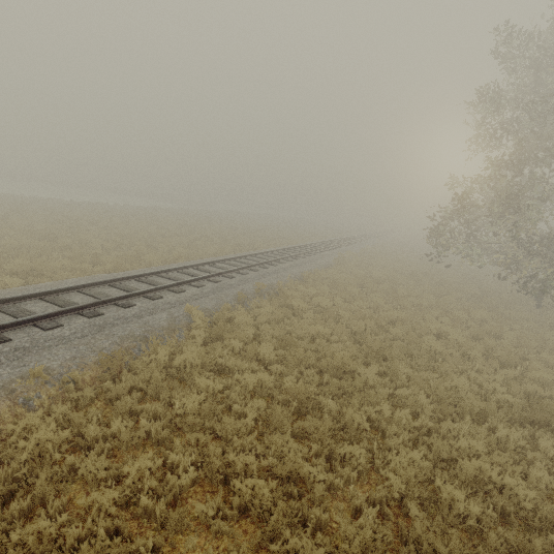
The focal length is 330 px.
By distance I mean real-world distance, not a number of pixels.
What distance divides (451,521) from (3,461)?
22.3 ft

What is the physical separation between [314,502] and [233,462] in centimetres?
140

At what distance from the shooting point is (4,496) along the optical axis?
14.4 ft

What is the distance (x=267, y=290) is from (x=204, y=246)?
10228mm

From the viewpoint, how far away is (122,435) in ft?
17.8

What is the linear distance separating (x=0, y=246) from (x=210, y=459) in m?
16.8

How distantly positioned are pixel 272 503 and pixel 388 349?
709cm

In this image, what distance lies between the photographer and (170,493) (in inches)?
175

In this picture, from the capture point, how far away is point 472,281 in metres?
23.9

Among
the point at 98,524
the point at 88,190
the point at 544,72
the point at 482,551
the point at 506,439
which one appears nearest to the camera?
the point at 98,524

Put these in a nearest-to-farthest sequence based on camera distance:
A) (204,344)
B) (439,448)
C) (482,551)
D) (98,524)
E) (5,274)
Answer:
(98,524), (482,551), (439,448), (204,344), (5,274)

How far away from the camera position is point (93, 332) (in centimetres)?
831

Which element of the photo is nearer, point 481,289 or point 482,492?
point 482,492

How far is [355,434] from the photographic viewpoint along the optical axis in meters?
6.18

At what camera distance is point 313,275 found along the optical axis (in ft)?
57.0

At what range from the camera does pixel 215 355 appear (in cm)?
788

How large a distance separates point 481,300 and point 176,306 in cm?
1680

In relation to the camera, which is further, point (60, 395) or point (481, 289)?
point (481, 289)

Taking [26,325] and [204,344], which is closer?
[26,325]

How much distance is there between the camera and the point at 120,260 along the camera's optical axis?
637 inches

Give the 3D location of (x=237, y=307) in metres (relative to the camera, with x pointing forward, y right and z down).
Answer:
(12.02, -1.43, 1.15)

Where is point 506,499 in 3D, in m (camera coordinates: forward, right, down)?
(4.98, 3.72, 3.61)

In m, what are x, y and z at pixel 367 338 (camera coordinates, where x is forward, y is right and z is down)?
(10.56, 2.96, 2.03)
